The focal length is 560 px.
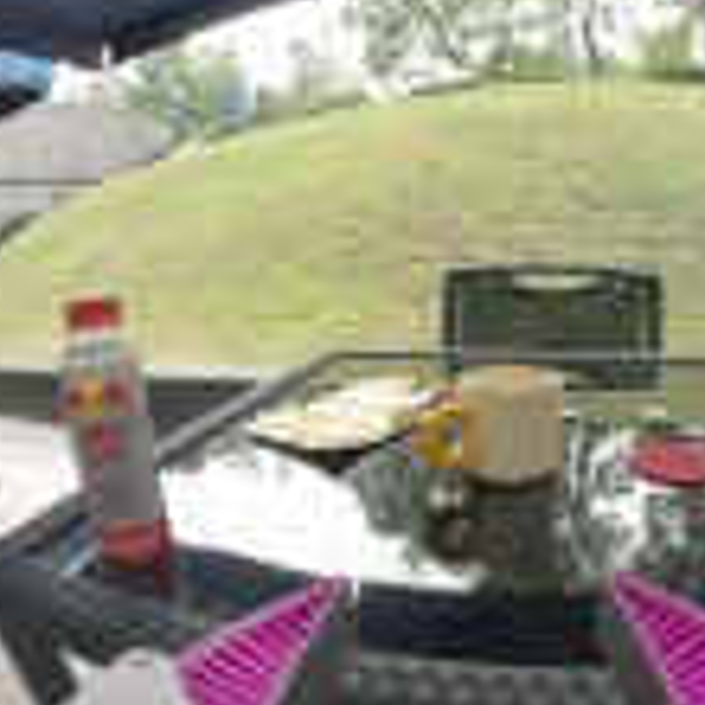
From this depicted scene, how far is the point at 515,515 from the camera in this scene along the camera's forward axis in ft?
1.26

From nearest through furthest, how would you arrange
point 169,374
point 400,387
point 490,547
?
1. point 490,547
2. point 400,387
3. point 169,374

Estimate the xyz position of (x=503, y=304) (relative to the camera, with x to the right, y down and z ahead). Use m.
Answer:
(0.320, -0.105, 1.172)

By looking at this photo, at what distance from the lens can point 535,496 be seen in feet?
1.35

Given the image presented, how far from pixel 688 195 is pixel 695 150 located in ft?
2.08

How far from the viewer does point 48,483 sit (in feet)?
7.54

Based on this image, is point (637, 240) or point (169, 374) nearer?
point (169, 374)

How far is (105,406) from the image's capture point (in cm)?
32.2

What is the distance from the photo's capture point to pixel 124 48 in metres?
2.21

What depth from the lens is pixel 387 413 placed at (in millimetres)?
623

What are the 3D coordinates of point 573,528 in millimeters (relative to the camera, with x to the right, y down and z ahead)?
(151, 124, 356)

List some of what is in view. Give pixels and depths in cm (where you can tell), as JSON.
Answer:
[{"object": "cup", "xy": [515, 419], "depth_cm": 42.1}, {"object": "glass table", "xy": [387, 567]}, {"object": "plate", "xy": [336, 426], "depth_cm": 59.5}, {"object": "bottle", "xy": [112, 426], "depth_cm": 32.5}]

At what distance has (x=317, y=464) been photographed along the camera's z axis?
1.678 ft

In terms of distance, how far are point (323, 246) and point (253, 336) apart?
87.9cm

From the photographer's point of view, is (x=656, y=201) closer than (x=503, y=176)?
Yes

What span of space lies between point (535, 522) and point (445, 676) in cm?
19.0

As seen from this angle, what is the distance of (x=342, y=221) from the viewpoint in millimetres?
4168

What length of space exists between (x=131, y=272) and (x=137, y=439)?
4684 millimetres
